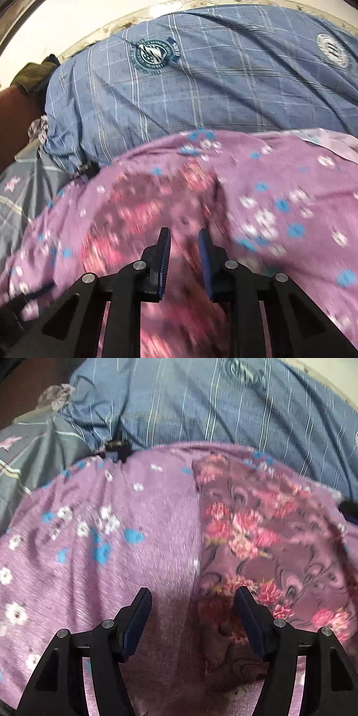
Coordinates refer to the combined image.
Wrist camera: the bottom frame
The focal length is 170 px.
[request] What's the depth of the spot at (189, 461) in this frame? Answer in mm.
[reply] 396 millimeters
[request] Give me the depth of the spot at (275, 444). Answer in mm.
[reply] 409 millimeters
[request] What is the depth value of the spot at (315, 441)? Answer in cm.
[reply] 36.8 centimeters
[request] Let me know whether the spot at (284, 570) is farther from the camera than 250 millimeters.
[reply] No
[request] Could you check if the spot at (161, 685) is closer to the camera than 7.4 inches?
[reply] Yes
